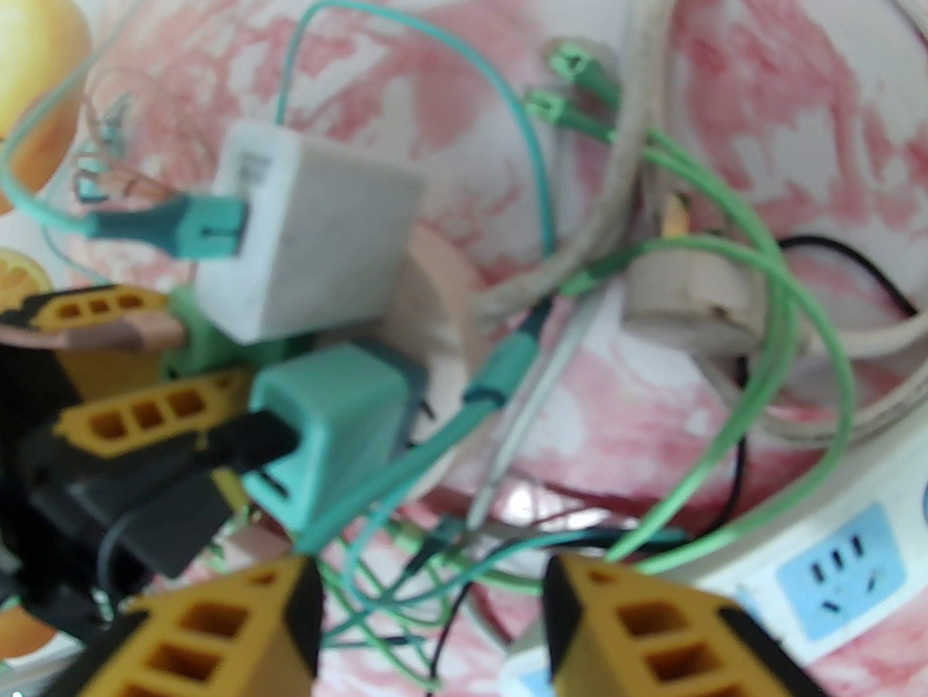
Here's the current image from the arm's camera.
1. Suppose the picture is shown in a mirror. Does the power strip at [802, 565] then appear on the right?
no
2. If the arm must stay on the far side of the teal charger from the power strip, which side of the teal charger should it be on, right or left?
left
